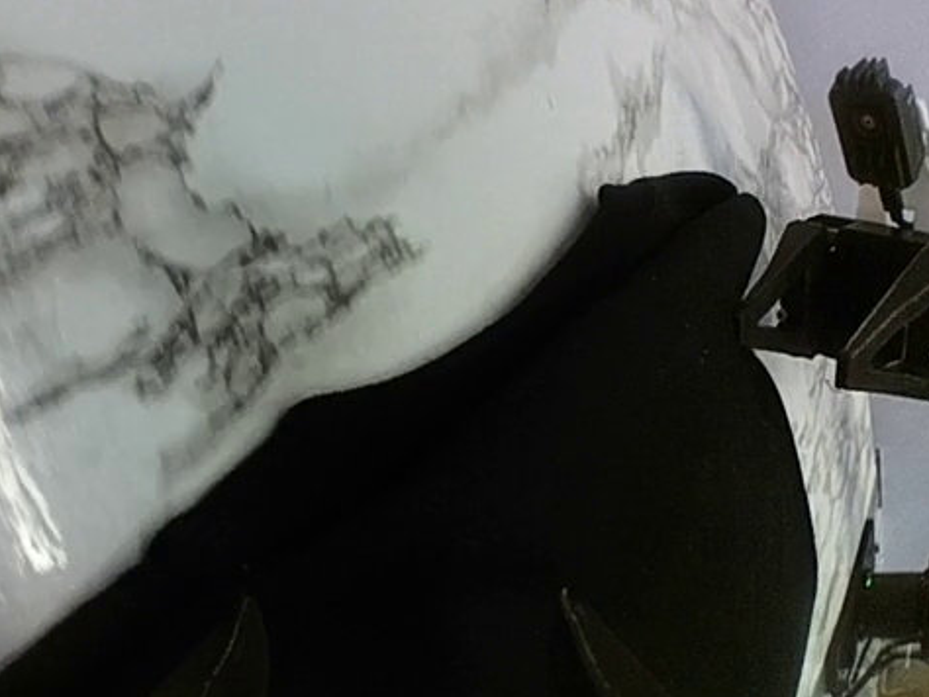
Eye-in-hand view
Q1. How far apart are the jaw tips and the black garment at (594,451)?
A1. The fingertips are 9.0 centimeters from the black garment at (594,451).

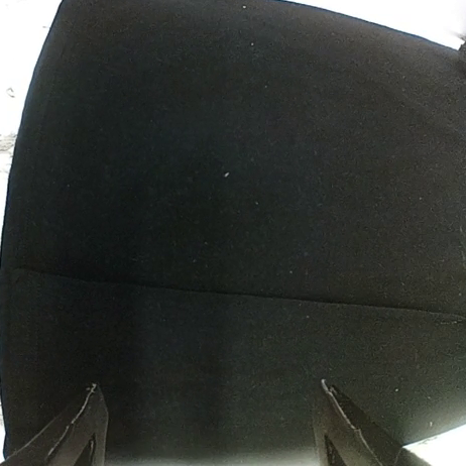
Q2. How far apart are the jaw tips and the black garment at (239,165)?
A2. The fingertips are 17.4 centimeters from the black garment at (239,165).

